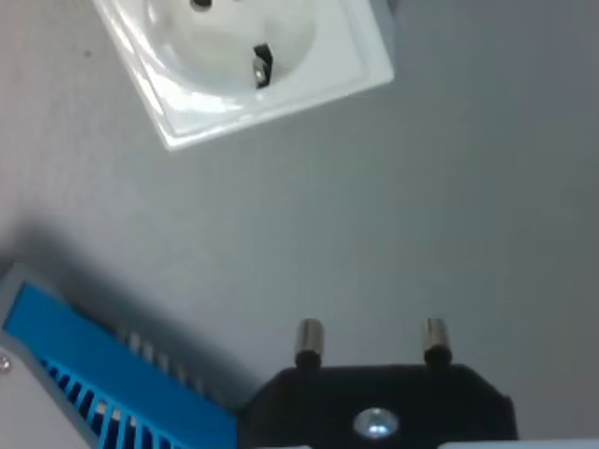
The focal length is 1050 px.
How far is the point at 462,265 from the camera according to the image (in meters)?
0.33

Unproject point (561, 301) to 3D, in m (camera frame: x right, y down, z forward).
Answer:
(0.085, 0.025, 0.340)

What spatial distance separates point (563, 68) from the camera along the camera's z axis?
301 millimetres

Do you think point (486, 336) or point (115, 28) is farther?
point (486, 336)

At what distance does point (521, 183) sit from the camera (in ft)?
1.05

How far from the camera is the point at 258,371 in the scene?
0.36 meters

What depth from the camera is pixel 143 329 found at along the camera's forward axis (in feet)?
1.15

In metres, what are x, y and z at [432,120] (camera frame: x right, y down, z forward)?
(0.039, -0.031, 0.310)

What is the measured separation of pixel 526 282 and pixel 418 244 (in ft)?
0.12

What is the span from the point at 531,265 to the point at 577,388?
5.3 cm

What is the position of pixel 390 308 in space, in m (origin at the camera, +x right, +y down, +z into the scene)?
(0.030, 0.027, 0.342)

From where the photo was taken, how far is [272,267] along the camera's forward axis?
1.102 feet

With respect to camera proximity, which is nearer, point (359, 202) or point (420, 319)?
point (359, 202)

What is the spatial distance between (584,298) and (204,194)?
126mm

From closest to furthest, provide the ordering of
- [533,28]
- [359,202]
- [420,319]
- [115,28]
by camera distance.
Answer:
[115,28], [533,28], [359,202], [420,319]

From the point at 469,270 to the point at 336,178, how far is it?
0.05 meters

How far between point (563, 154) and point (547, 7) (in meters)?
0.05

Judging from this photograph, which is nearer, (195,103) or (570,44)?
(195,103)

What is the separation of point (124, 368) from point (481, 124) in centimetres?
13.3

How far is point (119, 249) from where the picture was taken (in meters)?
0.33

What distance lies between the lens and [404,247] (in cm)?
33.1

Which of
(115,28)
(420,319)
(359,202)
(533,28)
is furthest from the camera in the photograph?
(420,319)

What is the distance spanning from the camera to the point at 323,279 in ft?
1.11
